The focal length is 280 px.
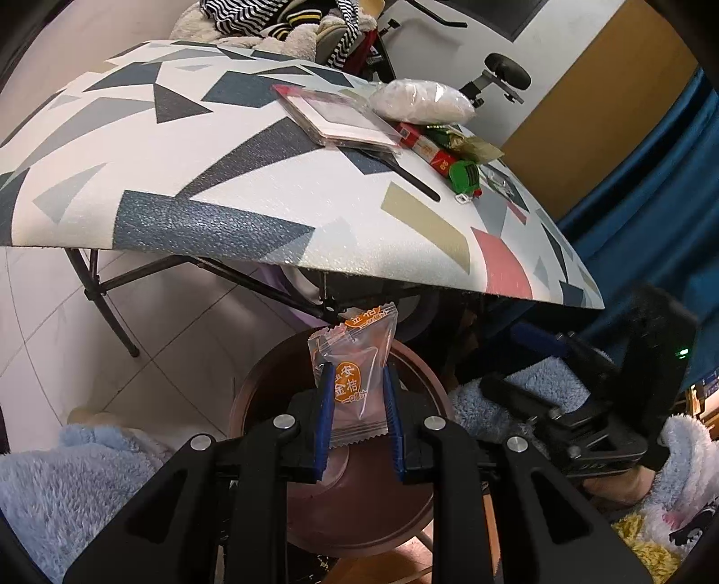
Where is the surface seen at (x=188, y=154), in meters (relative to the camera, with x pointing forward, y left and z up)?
(0.142, 0.114, 0.097)

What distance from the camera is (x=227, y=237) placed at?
0.130 meters

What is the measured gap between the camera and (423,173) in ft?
0.875

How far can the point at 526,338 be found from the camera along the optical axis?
20.9 cm

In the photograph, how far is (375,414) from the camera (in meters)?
0.122

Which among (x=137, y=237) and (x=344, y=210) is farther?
(x=344, y=210)

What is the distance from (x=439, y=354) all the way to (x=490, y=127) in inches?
43.60

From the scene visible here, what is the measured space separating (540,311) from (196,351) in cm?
80.2

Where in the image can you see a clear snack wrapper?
(355, 373)

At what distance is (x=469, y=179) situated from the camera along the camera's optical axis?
266mm

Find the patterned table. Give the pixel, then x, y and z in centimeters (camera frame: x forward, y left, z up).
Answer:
(189, 148), at (14.5, 11.6, 10.4)

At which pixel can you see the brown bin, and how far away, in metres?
(423,373), 0.328 metres

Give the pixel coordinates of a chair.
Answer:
(503,74)

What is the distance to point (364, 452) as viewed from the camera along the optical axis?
434mm

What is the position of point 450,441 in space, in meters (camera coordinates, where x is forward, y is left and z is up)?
(0.068, -0.026, -0.041)

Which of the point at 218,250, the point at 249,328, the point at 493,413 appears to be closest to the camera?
the point at 218,250

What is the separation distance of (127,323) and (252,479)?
0.656m

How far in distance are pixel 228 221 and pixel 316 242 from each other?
51 millimetres

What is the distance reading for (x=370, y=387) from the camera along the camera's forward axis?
12.4 centimetres

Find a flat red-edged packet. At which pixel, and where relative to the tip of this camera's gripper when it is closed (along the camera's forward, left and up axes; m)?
[342, 119], offset (0.113, 0.016, 0.220)

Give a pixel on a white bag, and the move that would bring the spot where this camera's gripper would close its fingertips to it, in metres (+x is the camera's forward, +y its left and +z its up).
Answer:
(423, 101), offset (0.110, -0.072, 0.250)

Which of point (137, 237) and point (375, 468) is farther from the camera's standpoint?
point (375, 468)

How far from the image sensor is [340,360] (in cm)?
12.8
